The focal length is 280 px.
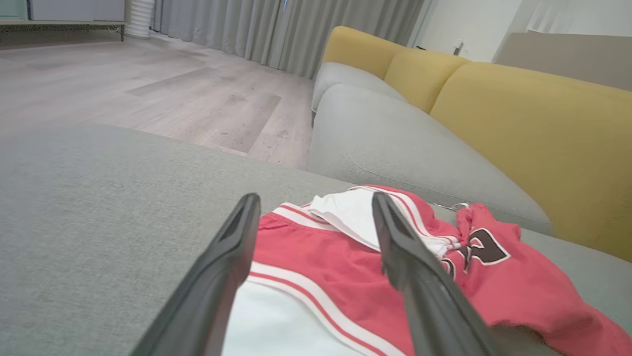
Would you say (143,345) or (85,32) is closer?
(143,345)

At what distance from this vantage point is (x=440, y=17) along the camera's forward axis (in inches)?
102.56

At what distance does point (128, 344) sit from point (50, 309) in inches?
1.99

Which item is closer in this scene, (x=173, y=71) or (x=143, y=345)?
(x=143, y=345)

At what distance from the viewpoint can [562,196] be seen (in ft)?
2.33

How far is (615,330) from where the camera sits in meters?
0.24

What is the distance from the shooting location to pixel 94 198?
236 mm

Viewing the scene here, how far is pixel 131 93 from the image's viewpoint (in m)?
1.44

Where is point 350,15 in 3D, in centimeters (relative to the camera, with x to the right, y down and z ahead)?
(39.3, -187.7, 326.0)

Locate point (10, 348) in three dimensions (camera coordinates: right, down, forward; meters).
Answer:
(-0.153, 0.086, 0.130)

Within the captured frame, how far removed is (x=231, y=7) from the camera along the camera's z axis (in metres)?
3.22

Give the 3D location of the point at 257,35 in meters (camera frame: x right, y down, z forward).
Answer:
(-0.697, -1.693, 3.344)

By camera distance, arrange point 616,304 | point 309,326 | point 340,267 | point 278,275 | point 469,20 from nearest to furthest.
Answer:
point 309,326, point 278,275, point 340,267, point 616,304, point 469,20

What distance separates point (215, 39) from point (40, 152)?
3618 mm

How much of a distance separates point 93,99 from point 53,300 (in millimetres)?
1460

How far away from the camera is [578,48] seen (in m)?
1.14

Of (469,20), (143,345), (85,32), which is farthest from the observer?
(85,32)

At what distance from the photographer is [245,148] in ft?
4.17

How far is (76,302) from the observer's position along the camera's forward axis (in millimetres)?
158

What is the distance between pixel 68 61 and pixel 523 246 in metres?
2.22

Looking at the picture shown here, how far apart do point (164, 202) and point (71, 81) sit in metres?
1.60

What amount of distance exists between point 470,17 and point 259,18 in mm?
2268

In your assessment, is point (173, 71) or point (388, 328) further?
point (173, 71)
